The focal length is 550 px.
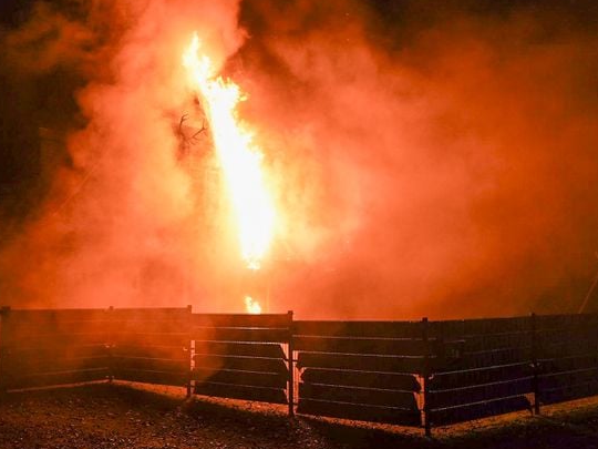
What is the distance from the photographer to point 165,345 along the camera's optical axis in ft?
31.5

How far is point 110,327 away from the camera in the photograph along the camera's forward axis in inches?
416

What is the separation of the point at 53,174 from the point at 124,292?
341 cm

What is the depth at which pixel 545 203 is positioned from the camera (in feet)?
55.1

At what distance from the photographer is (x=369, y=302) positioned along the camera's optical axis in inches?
737

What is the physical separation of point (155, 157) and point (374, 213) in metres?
6.99

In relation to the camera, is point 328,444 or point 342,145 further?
point 342,145

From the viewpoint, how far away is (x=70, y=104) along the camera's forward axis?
47.4 ft

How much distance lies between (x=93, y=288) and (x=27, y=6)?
24.5 feet

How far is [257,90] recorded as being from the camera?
1627 cm

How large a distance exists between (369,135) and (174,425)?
11.4 meters

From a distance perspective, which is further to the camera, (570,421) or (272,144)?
(272,144)

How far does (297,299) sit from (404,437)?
12977 millimetres

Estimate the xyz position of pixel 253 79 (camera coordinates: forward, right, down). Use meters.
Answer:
(16.12, -1.32, -4.24)

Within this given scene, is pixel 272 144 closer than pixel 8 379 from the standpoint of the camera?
No

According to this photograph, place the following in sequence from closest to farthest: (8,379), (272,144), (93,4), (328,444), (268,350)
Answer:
(328,444)
(268,350)
(8,379)
(93,4)
(272,144)

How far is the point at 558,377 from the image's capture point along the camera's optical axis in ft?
24.5

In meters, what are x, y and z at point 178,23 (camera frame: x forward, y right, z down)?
(14.52, -3.11, -5.23)

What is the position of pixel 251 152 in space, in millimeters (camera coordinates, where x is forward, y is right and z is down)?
(16734, -1404, -2181)

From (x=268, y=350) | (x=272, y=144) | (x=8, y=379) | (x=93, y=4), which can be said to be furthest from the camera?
(x=272, y=144)

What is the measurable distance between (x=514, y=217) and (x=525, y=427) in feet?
38.2

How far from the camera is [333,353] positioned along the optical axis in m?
7.20

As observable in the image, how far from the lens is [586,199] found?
16.2m
